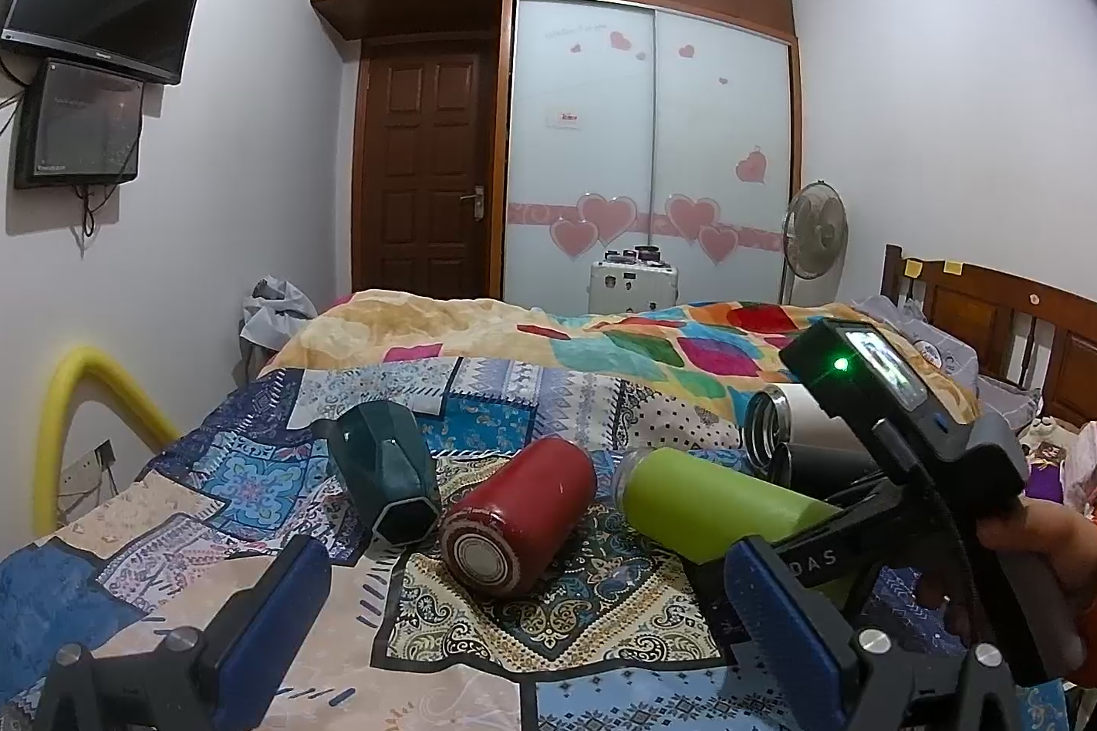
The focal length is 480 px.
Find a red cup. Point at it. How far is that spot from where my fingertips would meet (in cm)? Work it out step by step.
Where the fingertips would meet: pixel (527, 527), depth: about 13.1 cm
Red cup: pixel (521, 517), depth: about 23.8 cm
Ahead = object depth - fingertip depth = 23.8 - 13.1 = 10.7 cm
Right of the fingertips: about -0.4 cm
Down from the fingertips: about 2.3 cm
Straight-line distance = sqrt(ahead^2 + right^2 + down^2) = sqrt(10.7^2 + (-0.4)^2 + 2.3^2) = 11.0 cm
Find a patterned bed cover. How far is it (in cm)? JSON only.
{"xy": [451, 678], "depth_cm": 18.3}
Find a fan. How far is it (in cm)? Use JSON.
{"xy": [814, 231], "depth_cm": 158.7}
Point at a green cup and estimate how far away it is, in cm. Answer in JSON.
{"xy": [706, 501], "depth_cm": 26.0}
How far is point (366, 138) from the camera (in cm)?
242.5
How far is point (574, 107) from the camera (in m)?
1.896
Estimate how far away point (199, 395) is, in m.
1.339
